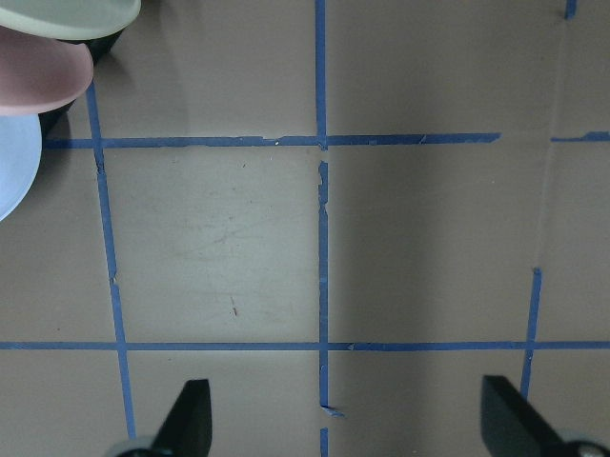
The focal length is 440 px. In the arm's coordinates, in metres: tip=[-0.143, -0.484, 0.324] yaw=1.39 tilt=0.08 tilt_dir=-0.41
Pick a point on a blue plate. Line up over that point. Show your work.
Blue plate: pixel (14, 167)
Going straight down, the gripper lands at: (326, 224)
Error right in the image: about -0.315 m
Error up in the image: about 0.073 m
Image right, in the arm's axes = (cos(yaw), sin(yaw)) = (cos(1.39), sin(1.39)) = (0.180, 0.984)
Image up, in the arm's axes = (-sin(yaw), cos(yaw)) = (-0.984, 0.180)
Move = error right * image right + error up * image up = -0.315 * (0.180, 0.984) + 0.073 * (-0.984, 0.180) = (-0.129, -0.297) m
New position = tip + move = (-0.143, -0.484) + (-0.129, -0.297) = (-0.272, -0.781) m
Length of the move = sqrt((-0.129)^2 + (-0.297)^2) = 0.324 m
Lined up already (within 0.02 m)? 0.324 >= 0.02, so no
